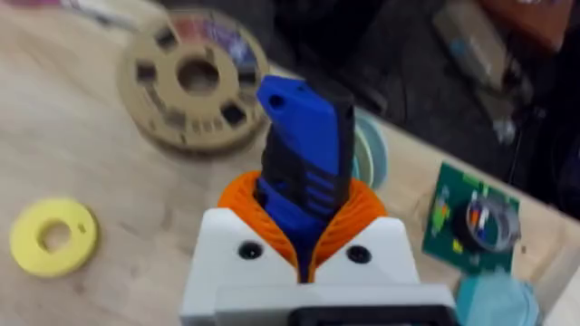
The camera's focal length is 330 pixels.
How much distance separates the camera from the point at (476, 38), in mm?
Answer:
approximately 1682mm
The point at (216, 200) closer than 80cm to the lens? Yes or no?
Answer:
yes
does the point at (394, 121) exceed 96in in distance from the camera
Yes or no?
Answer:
no
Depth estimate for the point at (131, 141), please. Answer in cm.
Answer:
approximately 46.8cm
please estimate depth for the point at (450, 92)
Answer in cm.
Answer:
approximately 170.0cm
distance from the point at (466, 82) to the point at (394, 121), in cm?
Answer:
approximately 51.6cm
